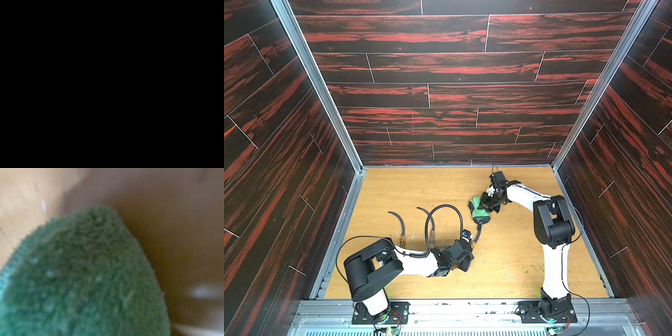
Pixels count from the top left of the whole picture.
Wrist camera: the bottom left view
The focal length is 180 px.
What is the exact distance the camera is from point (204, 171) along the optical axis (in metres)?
0.06

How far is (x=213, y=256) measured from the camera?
0.07 meters

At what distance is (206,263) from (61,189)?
0.08 metres

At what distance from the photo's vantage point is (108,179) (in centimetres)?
8.1

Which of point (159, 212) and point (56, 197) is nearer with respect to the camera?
point (159, 212)

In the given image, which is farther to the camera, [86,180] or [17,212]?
[17,212]

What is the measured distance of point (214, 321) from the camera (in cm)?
8.3

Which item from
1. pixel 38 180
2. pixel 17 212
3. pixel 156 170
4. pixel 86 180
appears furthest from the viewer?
pixel 17 212

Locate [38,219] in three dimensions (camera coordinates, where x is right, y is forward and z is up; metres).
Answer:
(-0.052, 0.125, 0.021)

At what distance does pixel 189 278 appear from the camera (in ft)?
0.27

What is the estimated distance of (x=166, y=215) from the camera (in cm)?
7.4

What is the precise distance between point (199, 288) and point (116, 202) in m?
0.05

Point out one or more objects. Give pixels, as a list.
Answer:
- rag (78, 298)

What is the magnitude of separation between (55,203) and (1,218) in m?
0.07

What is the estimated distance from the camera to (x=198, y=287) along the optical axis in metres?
0.08

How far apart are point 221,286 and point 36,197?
115mm

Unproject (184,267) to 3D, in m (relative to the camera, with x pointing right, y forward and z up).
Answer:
(0.033, 0.080, -0.006)

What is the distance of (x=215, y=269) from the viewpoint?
0.238ft
